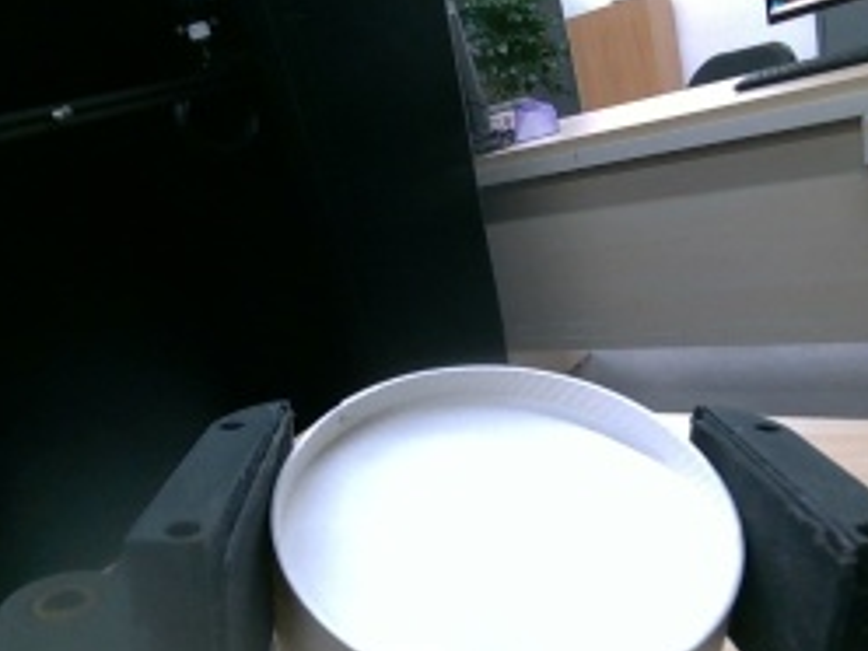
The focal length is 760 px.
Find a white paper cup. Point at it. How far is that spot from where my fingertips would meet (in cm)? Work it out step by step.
Where the fingertips would meet: at (482, 456), depth: about 11.2 cm
White paper cup: at (509, 540), depth: about 8.4 cm
Forward = object depth - fingertip depth = 8.4 - 11.2 = -2.8 cm
Right of the fingertips: about 0.1 cm
Down from the fingertips: about 0.8 cm
Distance = sqrt(forward^2 + right^2 + down^2) = sqrt((-2.8)^2 + 0.1^2 + 0.8^2) = 2.9 cm
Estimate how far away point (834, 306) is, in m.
1.418
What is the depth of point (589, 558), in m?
0.081
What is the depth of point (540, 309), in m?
1.773
